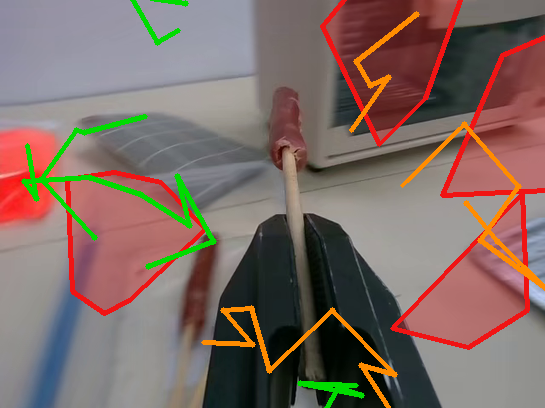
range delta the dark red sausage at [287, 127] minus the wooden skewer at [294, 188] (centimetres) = 3
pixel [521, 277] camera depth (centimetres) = 23
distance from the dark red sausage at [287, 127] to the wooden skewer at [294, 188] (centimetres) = 4
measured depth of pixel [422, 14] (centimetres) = 27
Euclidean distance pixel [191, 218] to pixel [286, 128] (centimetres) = 19
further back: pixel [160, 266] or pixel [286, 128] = pixel [160, 266]
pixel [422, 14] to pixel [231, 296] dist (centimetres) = 30
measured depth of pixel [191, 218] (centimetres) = 30
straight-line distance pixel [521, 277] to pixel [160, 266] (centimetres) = 26
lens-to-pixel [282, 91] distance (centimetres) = 18
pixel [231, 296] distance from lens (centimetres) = 7
